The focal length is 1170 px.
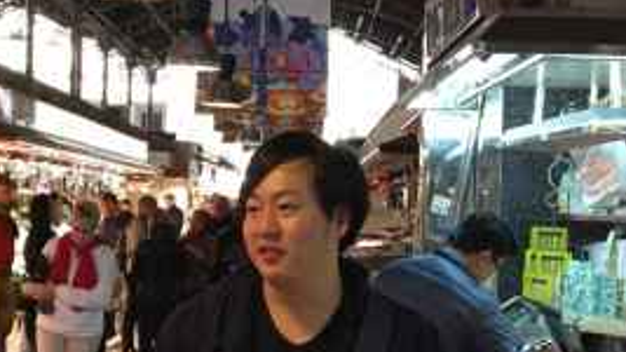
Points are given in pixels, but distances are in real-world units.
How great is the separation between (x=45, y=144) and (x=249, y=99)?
3.83 metres

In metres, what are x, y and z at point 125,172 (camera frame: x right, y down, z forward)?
(-3.47, -0.07, 21.39)

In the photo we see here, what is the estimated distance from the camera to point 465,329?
4317mm

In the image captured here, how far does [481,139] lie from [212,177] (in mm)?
28829

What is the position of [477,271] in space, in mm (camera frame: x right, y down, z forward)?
(648, 381, 4760)

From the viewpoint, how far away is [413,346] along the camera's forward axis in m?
2.18

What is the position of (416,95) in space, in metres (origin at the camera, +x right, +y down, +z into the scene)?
(0.64, -0.51, 7.47)

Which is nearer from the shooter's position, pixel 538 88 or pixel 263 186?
pixel 263 186

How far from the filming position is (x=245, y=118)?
17221 mm

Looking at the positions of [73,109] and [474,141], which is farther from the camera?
[73,109]

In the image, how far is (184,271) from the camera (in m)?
10.1

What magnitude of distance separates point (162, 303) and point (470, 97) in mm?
4106

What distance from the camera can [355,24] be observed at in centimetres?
3465

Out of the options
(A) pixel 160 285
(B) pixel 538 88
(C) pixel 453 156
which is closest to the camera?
(B) pixel 538 88

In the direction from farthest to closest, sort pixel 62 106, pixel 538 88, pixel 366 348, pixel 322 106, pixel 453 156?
pixel 322 106, pixel 62 106, pixel 453 156, pixel 538 88, pixel 366 348

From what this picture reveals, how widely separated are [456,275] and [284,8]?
9.76 metres

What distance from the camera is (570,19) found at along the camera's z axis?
4287mm

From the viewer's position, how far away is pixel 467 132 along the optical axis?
709cm

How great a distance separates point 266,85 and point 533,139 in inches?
342

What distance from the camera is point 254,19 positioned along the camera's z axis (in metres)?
13.8

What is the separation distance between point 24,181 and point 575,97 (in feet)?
37.1

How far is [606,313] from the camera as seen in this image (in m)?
5.69
